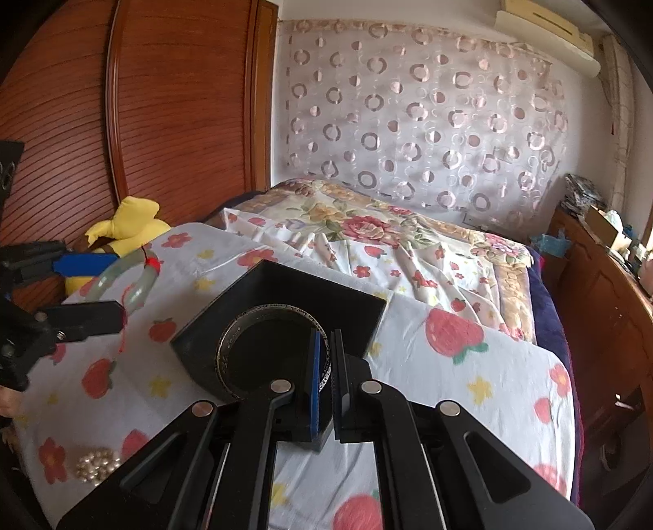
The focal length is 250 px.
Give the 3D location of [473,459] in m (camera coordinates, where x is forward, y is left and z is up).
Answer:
(0.044, -0.039, -0.048)

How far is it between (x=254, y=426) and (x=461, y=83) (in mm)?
2021

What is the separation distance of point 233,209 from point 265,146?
1.372m

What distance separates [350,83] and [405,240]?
56.28 inches

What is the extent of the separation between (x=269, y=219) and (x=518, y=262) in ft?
3.550

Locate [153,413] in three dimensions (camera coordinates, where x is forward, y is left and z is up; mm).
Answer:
(155, 149, -120)

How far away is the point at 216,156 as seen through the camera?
969 millimetres

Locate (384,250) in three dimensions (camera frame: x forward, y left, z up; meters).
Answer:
(0.899, -0.214, 0.088)

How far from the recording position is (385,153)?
1736 mm

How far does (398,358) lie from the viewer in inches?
8.97

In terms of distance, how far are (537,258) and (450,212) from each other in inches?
37.17

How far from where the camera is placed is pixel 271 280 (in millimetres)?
243

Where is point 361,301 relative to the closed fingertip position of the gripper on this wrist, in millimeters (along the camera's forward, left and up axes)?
(83, -30, 14)

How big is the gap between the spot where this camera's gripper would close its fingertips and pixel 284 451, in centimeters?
10.2

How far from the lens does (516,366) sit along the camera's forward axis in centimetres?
21.2

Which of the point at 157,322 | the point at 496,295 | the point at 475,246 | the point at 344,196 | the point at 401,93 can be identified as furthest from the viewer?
the point at 401,93

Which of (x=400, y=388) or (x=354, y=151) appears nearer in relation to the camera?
(x=400, y=388)

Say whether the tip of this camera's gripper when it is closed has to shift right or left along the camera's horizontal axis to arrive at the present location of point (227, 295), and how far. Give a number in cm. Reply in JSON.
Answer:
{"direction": "left", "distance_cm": 8.6}

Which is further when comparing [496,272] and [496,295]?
[496,272]

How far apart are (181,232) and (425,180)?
1794 millimetres

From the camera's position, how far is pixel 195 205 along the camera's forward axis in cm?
95.8

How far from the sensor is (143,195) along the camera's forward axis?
0.694 meters

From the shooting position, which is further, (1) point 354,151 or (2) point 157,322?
(1) point 354,151

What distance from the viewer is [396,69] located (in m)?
1.307

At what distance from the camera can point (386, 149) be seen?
1713 mm

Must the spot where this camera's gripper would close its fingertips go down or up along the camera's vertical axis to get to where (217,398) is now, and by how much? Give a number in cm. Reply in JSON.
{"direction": "down", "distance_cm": 6.7}

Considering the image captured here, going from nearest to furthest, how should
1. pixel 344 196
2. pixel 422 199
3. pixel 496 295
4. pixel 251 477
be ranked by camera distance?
pixel 251 477
pixel 496 295
pixel 344 196
pixel 422 199
